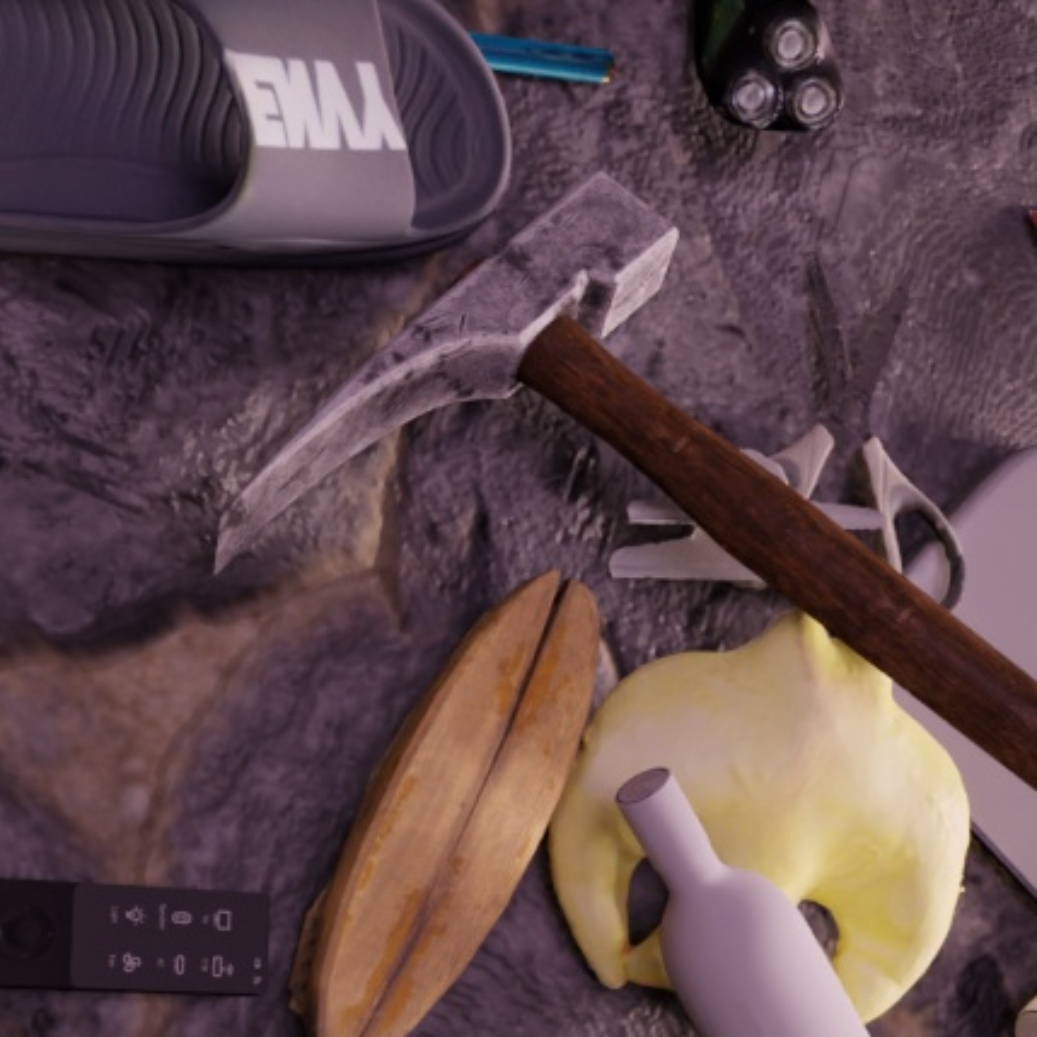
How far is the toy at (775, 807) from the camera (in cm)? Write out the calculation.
Endpoints: (548, 825), (971, 825)
Actual size ~ 15.7 cm
Size in pixels = 971 - 548 = 423 px
Focal length ~ 2220 px
Depth = focal length * actual size / size in pixels = 2220 * 15.7 / 423 = 82.4 cm
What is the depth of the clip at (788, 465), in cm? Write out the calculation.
Endpoints: (609, 574), (885, 525)
Actual size ~ 10.7 cm
Size in pixels = sqrt((885 - 609)**2 + (574 - 525)**2) = 280 px
Depth = focal length * actual size / size in pixels = 2220 * 10.7 / 280 = 84.8 cm
